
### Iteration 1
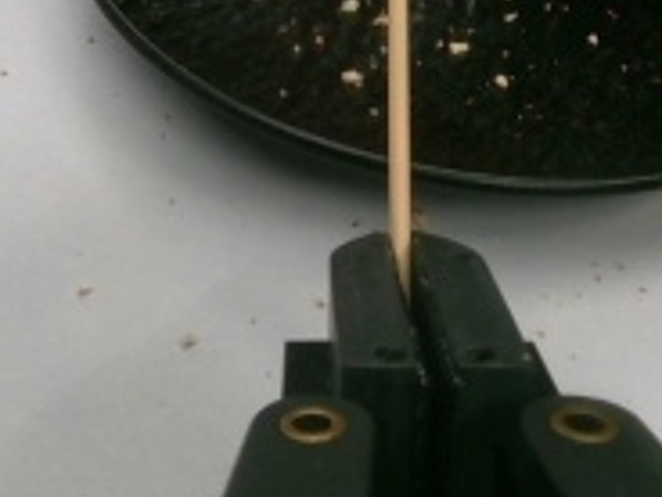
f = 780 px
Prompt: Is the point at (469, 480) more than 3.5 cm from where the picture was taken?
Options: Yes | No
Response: Yes


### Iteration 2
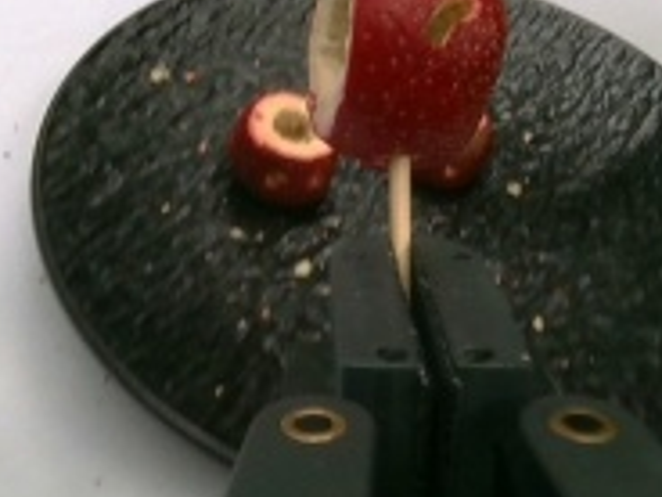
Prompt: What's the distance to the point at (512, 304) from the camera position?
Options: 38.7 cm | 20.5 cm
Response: 20.5 cm

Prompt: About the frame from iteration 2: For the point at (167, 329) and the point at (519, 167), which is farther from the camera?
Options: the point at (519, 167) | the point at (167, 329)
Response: the point at (519, 167)

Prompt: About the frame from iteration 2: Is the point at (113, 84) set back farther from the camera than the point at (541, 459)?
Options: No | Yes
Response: Yes


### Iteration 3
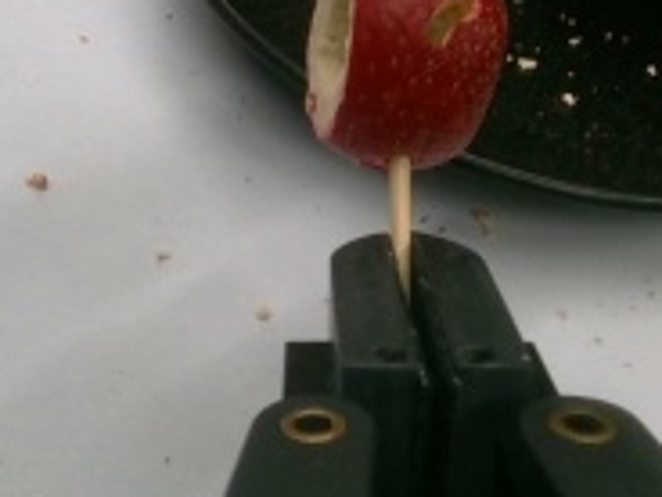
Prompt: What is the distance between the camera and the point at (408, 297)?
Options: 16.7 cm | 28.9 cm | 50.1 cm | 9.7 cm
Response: 9.7 cm

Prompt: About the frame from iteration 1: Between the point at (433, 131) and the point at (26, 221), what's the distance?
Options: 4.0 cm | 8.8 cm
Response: 8.8 cm

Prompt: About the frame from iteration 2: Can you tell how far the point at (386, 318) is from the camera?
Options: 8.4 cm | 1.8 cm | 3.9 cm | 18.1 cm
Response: 8.4 cm

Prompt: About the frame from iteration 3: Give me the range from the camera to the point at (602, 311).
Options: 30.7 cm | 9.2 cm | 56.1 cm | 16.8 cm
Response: 16.8 cm

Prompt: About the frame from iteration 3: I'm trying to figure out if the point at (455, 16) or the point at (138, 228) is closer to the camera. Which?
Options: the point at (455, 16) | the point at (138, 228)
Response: the point at (455, 16)

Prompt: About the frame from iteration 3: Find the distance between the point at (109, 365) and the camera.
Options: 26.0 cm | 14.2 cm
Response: 14.2 cm

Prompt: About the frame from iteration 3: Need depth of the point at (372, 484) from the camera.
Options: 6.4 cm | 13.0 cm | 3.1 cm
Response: 6.4 cm

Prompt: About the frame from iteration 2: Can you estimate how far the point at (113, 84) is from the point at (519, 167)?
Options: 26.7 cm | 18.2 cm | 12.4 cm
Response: 12.4 cm

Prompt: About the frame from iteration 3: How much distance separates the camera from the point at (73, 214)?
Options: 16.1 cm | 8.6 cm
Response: 16.1 cm

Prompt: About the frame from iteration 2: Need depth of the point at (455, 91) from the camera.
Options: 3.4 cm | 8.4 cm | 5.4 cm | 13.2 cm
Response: 8.4 cm

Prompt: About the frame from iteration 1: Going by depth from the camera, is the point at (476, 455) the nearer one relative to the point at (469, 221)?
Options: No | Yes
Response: Yes

